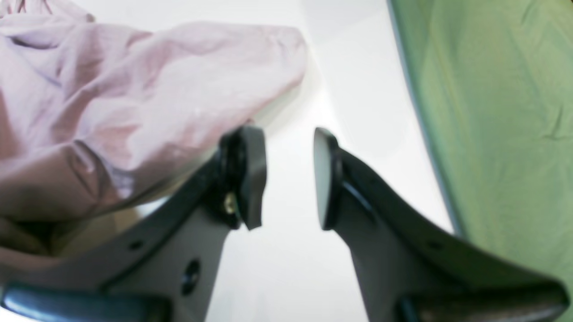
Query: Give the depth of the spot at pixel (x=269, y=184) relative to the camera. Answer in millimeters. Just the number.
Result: 250
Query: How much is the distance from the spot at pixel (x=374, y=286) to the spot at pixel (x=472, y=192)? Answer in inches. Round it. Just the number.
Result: 9
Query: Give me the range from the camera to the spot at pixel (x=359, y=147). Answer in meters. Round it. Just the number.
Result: 0.26
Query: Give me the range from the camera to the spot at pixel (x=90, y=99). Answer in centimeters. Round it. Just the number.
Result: 25
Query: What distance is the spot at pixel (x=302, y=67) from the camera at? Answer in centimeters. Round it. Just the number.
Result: 27
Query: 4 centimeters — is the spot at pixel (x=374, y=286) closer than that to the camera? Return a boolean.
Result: false
